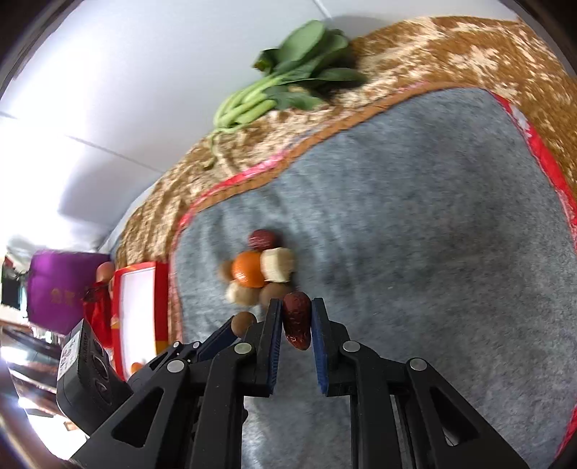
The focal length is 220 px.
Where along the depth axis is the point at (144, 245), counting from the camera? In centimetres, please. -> 34.3 centimetres
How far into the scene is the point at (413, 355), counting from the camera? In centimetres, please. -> 11.3 centimetres
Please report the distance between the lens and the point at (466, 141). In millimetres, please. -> 101 millimetres
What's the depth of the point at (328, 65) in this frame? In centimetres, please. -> 14.7 centimetres
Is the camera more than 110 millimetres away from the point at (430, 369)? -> nope
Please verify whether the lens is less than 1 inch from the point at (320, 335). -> nope
